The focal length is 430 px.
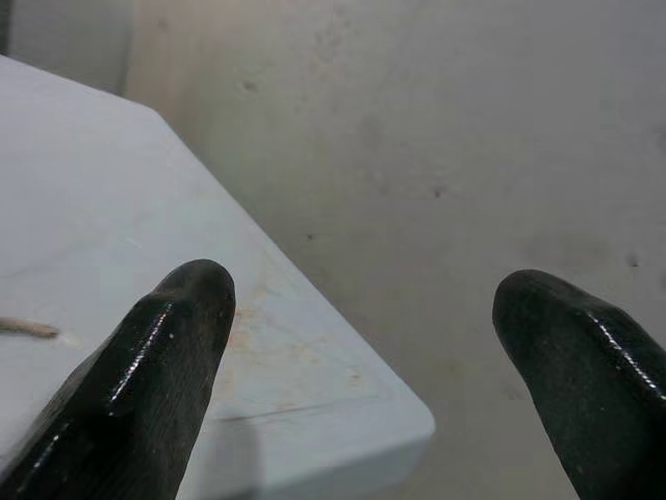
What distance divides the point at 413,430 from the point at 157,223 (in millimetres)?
273

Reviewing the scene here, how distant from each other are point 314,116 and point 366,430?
689mm

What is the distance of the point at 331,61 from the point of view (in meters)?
0.810

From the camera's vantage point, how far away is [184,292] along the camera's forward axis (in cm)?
8.0

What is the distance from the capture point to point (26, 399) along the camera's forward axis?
0.171 m

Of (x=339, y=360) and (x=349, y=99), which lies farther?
(x=349, y=99)

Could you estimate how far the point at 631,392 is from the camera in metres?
0.063

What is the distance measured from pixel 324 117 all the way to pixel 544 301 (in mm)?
775

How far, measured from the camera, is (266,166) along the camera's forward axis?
2.926ft

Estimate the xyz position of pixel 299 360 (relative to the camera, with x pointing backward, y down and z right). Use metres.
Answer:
(-0.277, 0.072, -0.025)

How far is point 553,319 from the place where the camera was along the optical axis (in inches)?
3.22

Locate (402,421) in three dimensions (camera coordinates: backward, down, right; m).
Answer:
(-0.262, 0.106, 0.040)

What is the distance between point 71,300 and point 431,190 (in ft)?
1.537

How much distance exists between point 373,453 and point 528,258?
0.335 m

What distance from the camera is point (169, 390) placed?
0.067 m

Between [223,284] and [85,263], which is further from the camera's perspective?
[85,263]

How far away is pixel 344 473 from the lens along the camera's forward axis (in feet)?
0.695

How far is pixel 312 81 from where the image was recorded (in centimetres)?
83.5

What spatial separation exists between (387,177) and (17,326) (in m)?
0.555

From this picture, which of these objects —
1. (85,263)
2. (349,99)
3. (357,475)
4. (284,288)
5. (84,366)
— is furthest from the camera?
(349,99)

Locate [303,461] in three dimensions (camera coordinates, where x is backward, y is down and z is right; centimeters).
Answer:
(-20.3, 10.1, -1.7)

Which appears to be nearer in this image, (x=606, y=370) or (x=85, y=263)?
(x=606, y=370)

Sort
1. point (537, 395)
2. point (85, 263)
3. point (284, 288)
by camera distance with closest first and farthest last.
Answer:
point (537, 395), point (85, 263), point (284, 288)
